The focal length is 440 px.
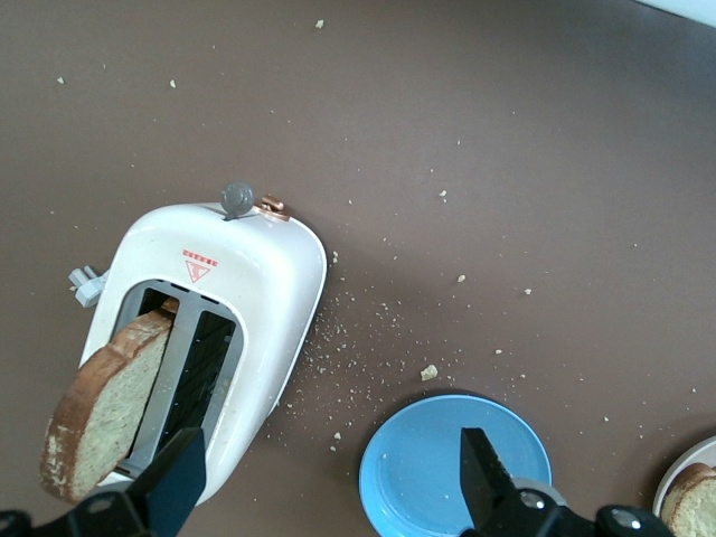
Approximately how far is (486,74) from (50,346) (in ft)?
1.76

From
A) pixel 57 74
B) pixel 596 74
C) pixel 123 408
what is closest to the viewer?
pixel 123 408

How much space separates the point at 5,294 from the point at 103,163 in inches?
7.33

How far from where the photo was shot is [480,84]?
409 mm

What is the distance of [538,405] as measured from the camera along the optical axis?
45.5 centimetres

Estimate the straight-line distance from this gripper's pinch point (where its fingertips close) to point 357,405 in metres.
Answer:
0.31

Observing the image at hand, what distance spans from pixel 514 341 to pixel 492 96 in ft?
0.80

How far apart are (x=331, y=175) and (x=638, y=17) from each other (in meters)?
0.32

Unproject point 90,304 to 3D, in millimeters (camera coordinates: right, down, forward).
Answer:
(-282, 33, 446)

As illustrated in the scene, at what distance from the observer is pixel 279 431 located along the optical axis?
18.73 inches

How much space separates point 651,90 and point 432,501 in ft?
1.54

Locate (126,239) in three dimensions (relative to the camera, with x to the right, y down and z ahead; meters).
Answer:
(-0.157, -0.022, 0.287)

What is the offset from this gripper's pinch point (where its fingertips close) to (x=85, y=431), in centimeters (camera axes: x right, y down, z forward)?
(-14.2, 2.5, 7.2)

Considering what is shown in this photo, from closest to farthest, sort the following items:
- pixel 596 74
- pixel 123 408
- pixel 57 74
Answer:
pixel 123 408 < pixel 596 74 < pixel 57 74

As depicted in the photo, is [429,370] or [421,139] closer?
[421,139]

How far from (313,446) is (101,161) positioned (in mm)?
375

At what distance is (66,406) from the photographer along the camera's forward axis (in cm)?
23.0

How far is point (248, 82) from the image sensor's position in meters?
0.42

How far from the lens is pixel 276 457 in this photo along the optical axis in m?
0.48

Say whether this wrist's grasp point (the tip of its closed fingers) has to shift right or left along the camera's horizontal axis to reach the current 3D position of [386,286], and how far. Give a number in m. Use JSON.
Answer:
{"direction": "right", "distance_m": 0.035}

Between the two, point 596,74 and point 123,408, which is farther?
point 596,74

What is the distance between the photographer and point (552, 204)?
0.42m

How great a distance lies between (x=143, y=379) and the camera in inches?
11.24

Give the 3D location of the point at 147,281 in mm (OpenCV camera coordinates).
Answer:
(-144, 5, 290)

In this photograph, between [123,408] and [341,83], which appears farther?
[341,83]

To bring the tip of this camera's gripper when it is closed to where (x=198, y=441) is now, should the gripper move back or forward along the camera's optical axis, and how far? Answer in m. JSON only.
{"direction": "back", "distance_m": 0.019}

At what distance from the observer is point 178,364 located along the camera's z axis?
0.30 m
